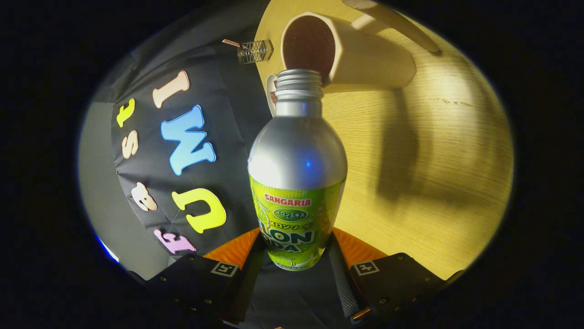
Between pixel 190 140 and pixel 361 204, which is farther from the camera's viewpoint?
pixel 190 140

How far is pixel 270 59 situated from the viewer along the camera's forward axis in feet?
1.107

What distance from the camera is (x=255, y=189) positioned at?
0.277ft

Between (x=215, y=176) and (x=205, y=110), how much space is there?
0.396m

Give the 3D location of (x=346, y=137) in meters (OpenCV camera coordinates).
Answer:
(0.081, -0.053, 0.223)

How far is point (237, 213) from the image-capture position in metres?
0.725

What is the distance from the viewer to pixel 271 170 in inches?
2.85

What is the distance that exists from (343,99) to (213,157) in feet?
2.195

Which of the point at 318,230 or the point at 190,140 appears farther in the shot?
the point at 190,140

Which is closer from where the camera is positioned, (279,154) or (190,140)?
(279,154)

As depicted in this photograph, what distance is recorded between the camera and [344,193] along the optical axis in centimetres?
28.1

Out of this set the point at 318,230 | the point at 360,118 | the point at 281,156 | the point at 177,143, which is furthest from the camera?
the point at 177,143

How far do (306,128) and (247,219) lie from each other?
2.661ft

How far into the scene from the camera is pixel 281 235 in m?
0.092

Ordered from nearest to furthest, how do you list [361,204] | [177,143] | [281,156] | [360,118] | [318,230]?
[281,156], [318,230], [360,118], [361,204], [177,143]

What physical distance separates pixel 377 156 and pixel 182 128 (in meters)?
0.837

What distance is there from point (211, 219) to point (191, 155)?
41.9 cm

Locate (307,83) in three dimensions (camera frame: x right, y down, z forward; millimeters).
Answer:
(6, -52, 67)

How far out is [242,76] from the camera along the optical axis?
61.2cm

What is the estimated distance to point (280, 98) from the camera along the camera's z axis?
0.244 ft

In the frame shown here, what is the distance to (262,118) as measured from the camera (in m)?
0.691

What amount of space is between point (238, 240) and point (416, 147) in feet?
0.682

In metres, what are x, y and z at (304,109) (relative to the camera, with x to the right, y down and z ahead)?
(0.004, -0.036, 0.074)
